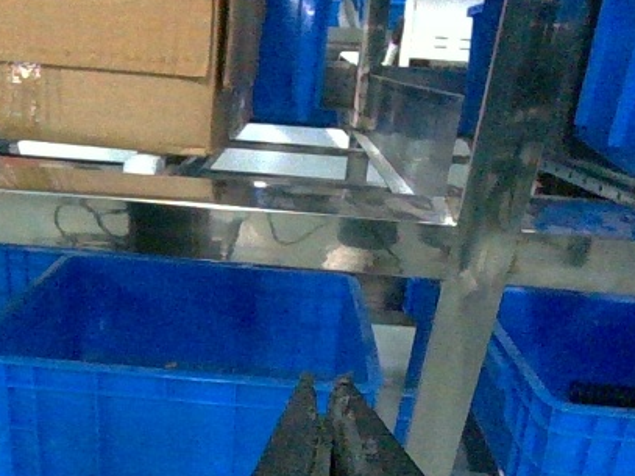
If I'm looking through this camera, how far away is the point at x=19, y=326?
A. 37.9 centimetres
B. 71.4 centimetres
B
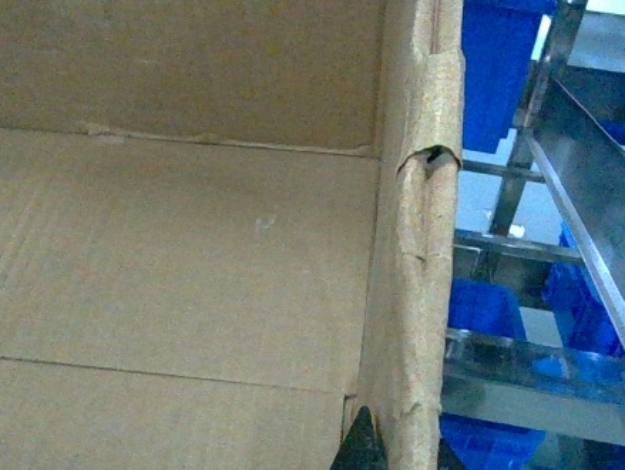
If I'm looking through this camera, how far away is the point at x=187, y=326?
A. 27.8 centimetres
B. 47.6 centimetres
A
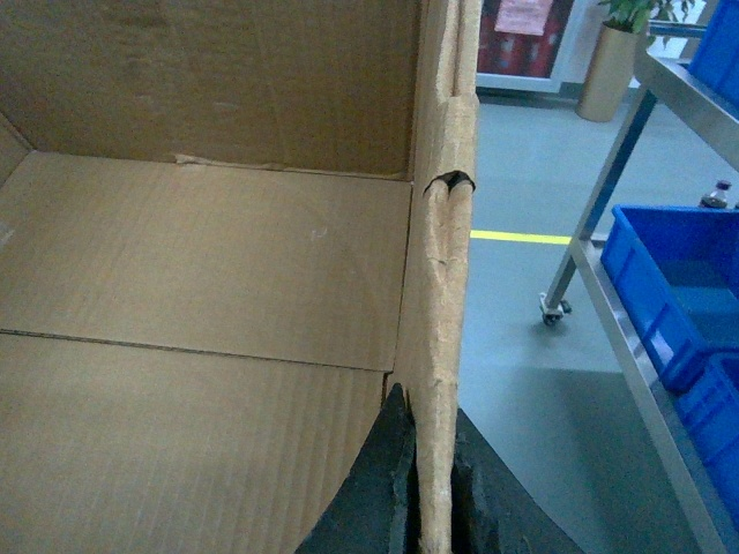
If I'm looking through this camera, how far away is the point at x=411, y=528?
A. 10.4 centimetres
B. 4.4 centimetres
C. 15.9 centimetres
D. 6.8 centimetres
D
